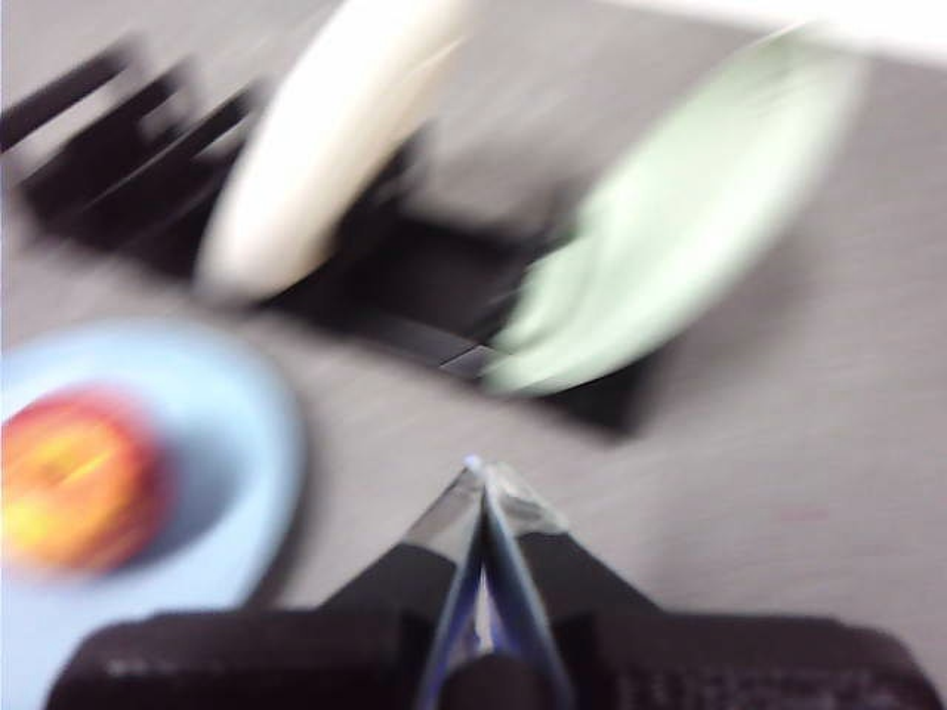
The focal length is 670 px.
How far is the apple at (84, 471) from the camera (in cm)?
26.7
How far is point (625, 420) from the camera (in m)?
0.344
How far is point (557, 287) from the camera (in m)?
0.393
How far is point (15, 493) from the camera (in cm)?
24.9
